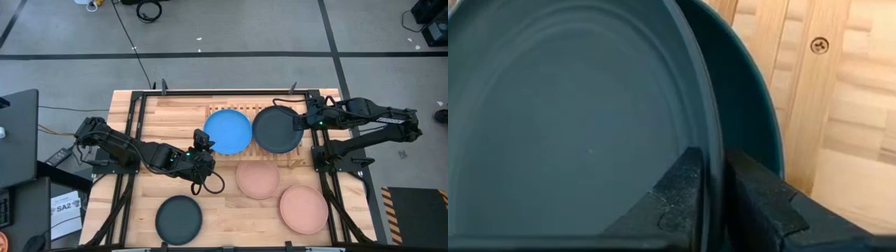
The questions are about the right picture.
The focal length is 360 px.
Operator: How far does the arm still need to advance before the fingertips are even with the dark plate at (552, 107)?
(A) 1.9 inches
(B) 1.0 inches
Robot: A
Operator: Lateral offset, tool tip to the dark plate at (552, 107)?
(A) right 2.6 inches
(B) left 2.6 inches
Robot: B
